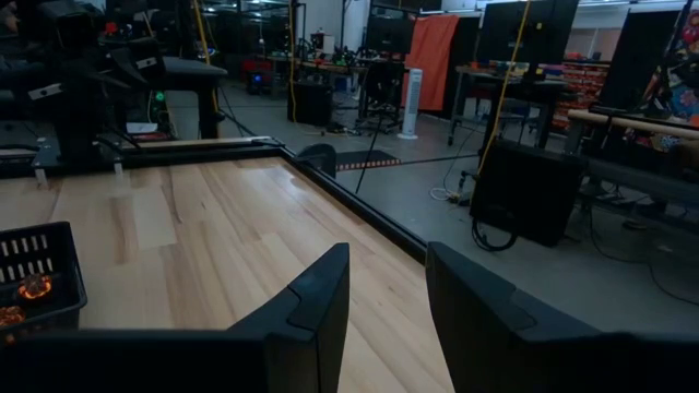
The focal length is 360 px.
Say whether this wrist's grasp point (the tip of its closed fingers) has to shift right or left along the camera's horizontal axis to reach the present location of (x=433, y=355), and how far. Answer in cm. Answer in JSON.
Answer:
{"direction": "right", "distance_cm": 5.9}

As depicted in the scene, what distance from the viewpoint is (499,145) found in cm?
212.7

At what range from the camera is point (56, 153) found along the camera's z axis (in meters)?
0.620

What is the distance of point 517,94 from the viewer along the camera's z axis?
2577 mm

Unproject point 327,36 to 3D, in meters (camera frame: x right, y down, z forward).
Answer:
(-0.305, -1.965, 4.238)

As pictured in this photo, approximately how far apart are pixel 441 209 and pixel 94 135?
2186 millimetres

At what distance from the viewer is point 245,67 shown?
465.3cm

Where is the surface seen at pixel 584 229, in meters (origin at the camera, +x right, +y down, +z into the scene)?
(1.577, 0.201, 2.385)

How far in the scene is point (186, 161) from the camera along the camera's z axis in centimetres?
71.1

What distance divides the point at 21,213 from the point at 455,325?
1.958 ft

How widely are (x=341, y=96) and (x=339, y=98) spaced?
0.150 ft

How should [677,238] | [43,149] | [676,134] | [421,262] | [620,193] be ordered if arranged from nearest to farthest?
[421,262] → [43,149] → [676,134] → [677,238] → [620,193]

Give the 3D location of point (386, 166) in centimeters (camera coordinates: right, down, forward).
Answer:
(31.1, -31.3, 329.8)

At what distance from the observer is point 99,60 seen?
475 millimetres

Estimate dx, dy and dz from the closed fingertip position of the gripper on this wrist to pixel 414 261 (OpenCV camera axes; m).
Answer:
(0.067, 0.059, 0.337)

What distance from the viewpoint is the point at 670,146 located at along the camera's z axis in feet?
6.355

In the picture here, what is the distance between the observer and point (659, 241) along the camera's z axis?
7.498ft

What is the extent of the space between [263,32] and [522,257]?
3.967 meters

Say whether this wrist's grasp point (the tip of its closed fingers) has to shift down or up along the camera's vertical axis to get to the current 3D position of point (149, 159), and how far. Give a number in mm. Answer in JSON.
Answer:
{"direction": "up", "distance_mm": 96}

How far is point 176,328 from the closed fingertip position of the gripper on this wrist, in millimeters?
270

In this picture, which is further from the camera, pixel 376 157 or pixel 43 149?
pixel 376 157

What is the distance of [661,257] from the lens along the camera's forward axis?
2.091 meters

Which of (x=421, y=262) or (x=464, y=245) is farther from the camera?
(x=464, y=245)

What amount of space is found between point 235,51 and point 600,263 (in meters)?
4.485

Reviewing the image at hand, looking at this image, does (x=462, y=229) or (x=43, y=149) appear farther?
(x=462, y=229)

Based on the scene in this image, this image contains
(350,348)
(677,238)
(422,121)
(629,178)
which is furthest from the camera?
(422,121)

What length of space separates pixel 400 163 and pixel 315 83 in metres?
1.530
